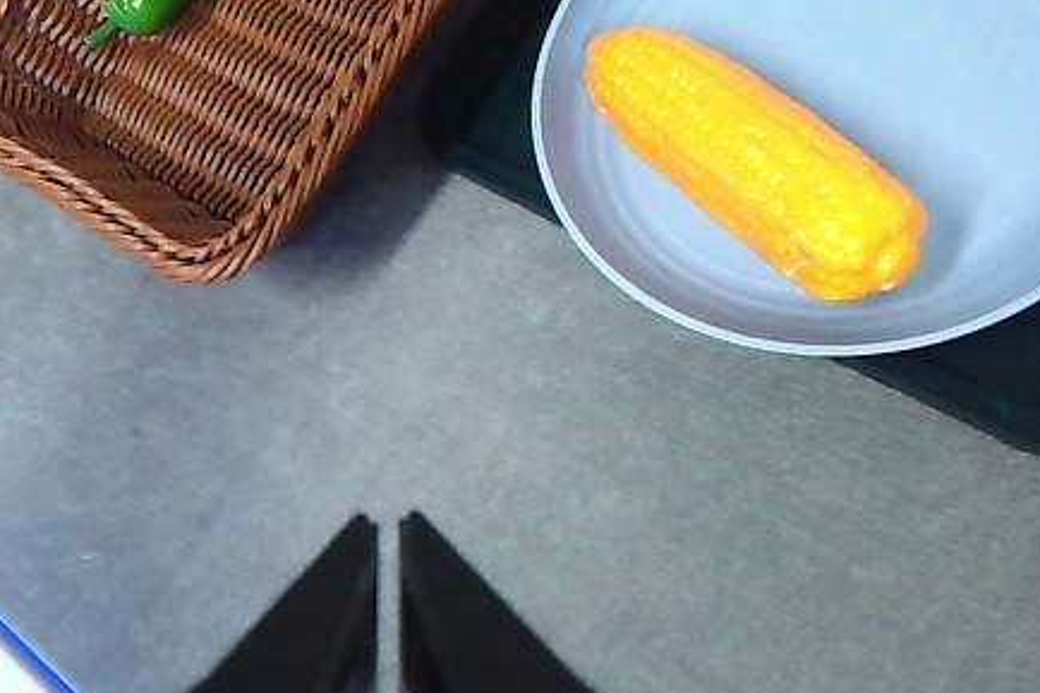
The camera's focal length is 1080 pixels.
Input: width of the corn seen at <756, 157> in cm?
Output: 4.4 centimetres
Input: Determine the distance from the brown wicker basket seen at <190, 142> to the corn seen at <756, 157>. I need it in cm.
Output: 24.6 centimetres
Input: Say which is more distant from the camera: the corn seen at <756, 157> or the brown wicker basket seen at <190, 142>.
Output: the brown wicker basket
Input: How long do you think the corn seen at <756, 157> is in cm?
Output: 13.2 centimetres
